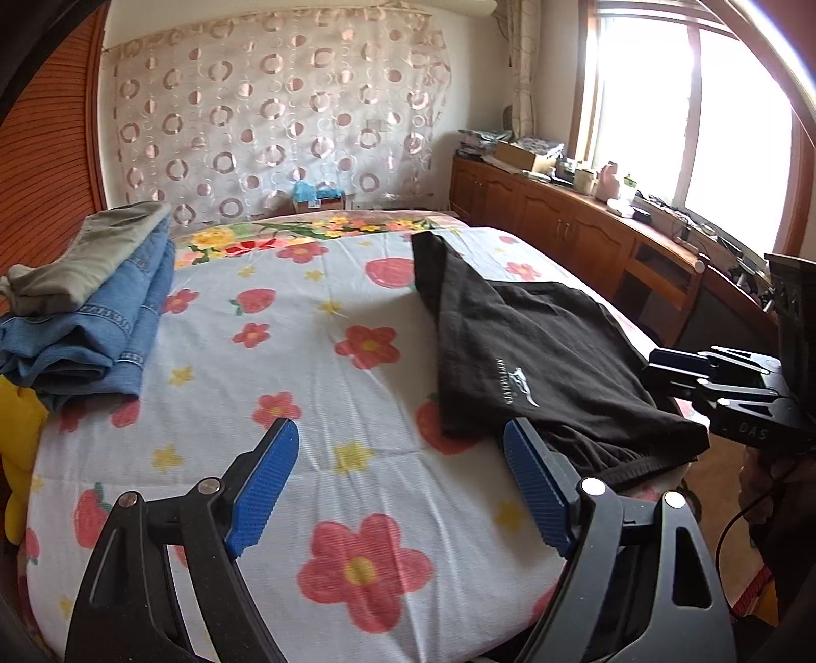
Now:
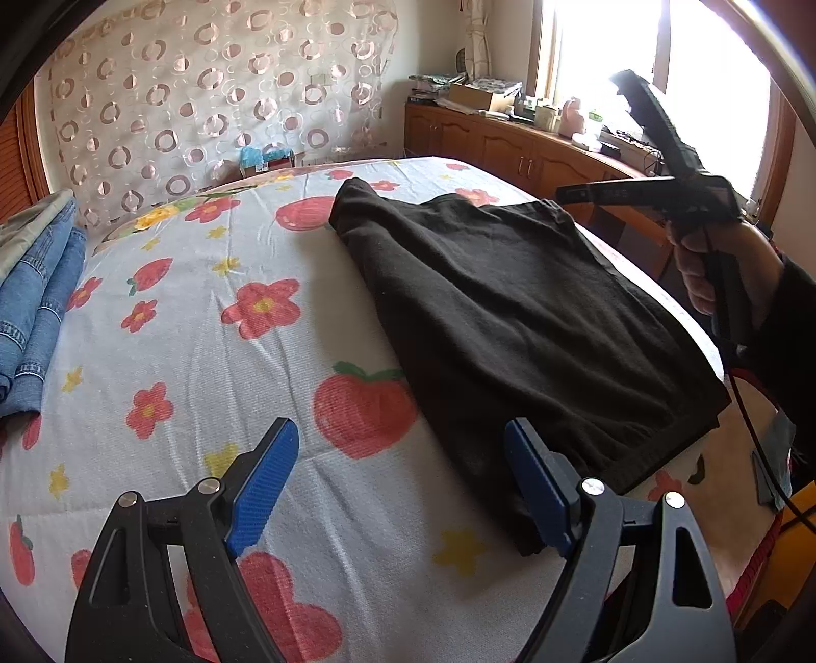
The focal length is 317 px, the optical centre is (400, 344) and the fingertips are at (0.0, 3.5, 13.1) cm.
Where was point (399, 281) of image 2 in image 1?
[470, 338]
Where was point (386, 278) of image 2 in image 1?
[461, 336]
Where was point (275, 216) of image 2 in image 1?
[364, 270]
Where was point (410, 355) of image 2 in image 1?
[477, 391]
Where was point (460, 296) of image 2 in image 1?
[513, 351]
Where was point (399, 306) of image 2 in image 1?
[471, 356]
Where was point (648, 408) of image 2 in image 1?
[639, 440]
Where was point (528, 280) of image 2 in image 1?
[563, 343]
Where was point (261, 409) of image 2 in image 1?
[378, 419]
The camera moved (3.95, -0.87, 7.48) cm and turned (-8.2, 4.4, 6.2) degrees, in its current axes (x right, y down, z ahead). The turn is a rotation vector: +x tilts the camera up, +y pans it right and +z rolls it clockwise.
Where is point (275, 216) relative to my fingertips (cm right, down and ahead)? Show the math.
In image 1: (364, 270)
Lens distortion: too large to triangulate
Depth ~ 27.0 cm
Right of the camera ~ -12.0 cm
Down from the camera ~ -12.3 cm
Offset = (right, down, depth) - fingertips = (-12.0, -12.3, 27.0) - (0.0, 3.5, 13.1) = (-12.0, -15.8, 13.9) cm
Between the fingers? no
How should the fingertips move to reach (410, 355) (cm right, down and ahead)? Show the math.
In image 1: (477, 391)
Lens distortion: too large to triangulate
Depth ~ 15.9 cm
Right of the camera = (x - centre x) * depth / focal length = (410 - 400) * 15.9 / 317 = 0.5 cm
Down from the camera = (y - centre y) * depth / focal length = (355 - 344) * 15.9 / 317 = 0.6 cm
Offset = (right, down, depth) - fingertips = (0.5, 0.6, 15.9) - (0.0, 3.5, 13.1) = (0.5, -2.9, 2.8) cm
Between the fingers? no
